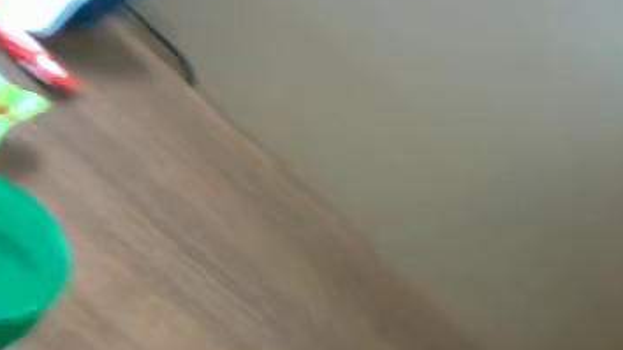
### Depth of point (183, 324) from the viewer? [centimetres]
36 cm or so.

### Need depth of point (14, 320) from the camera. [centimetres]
It's roughly 19 cm from the lens.

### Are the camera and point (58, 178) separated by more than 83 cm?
No

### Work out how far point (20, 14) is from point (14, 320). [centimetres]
34 cm

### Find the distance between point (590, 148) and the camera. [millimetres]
Roughly 565 mm.

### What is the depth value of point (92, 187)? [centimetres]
39 cm, roughly.

